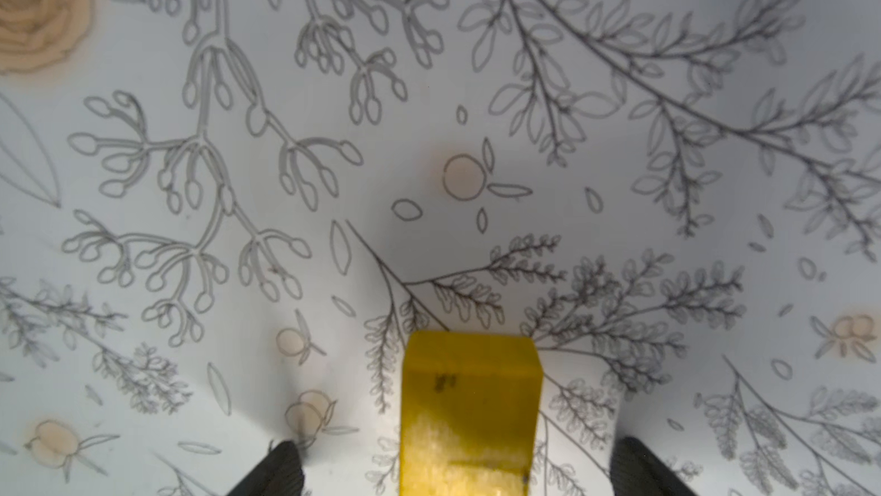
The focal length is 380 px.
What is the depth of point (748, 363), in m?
0.089
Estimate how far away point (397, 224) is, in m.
0.082
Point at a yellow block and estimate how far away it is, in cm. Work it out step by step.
Pixel: (471, 378)
Edge pixels: (401, 455), (531, 461)
Apparent size = √((531 − 401)² + (461 − 455)²) = 130 px
Actual size ≈ 2.8 cm
Depth = focal length × actual size ÷ apparent size = 380 × 2.8 ÷ 130 = 8.2 cm
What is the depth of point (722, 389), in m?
0.091
